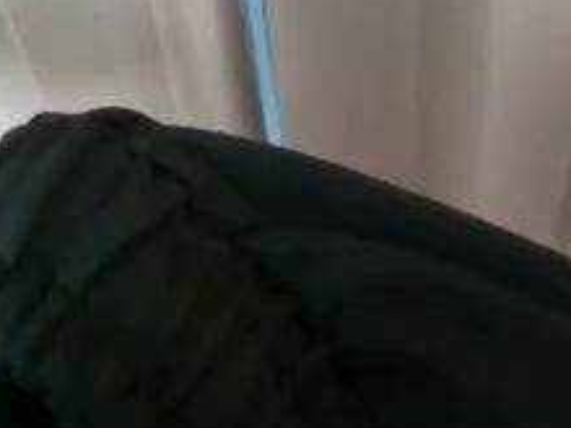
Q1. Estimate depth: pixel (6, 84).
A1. 87 cm

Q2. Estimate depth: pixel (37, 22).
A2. 79 cm

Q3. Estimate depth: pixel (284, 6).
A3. 70 cm

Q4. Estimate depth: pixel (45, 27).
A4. 80 cm

